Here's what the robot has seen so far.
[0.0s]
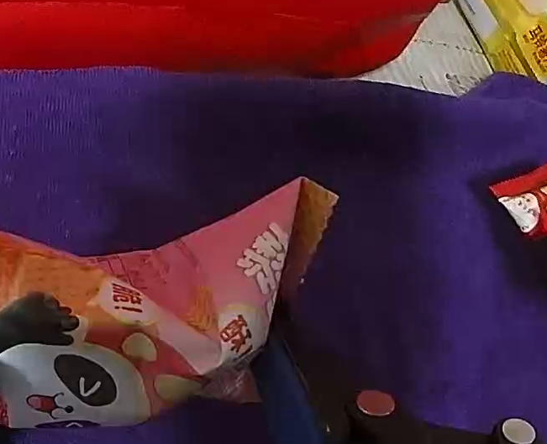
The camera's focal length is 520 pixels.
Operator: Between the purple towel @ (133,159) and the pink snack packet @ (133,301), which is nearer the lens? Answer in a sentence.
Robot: Comparing the pink snack packet @ (133,301) and the purple towel @ (133,159), the smaller distance from the camera belongs to the pink snack packet.
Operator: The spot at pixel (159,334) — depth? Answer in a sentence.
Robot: Judging by eye, the spot at pixel (159,334) is 89 mm from the camera.
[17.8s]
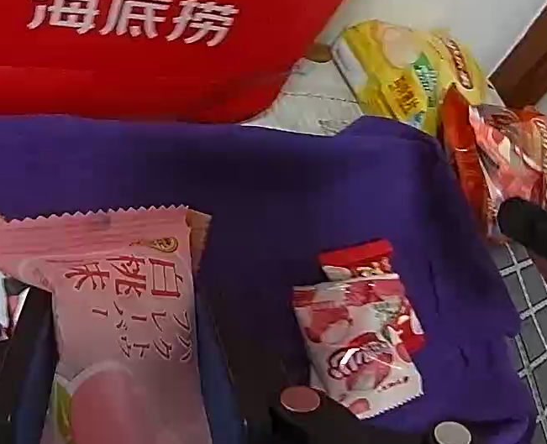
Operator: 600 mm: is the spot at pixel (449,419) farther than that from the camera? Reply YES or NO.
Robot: NO
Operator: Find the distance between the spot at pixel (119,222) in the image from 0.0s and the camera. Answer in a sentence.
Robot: The depth of the spot at pixel (119,222) in the image from 0.0s is 175 mm.
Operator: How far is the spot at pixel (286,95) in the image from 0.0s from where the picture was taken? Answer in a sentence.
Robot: The depth of the spot at pixel (286,95) in the image from 0.0s is 194 mm.
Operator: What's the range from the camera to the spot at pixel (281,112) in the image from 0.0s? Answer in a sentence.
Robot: The distance from the camera to the spot at pixel (281,112) in the image from 0.0s is 195 mm.
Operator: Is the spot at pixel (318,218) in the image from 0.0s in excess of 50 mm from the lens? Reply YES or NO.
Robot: YES
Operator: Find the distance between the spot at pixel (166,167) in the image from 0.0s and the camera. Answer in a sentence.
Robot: Relative to the camera, the spot at pixel (166,167) in the image from 0.0s sits at a depth of 182 mm.
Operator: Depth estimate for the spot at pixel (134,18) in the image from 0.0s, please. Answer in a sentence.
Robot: Measured from the camera, the spot at pixel (134,18) in the image from 0.0s is 170 mm away.
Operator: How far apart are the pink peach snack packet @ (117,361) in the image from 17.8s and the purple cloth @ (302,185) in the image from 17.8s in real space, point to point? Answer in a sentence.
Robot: Between the pink peach snack packet @ (117,361) in the image from 17.8s and the purple cloth @ (302,185) in the image from 17.8s, the distance is 219 mm.
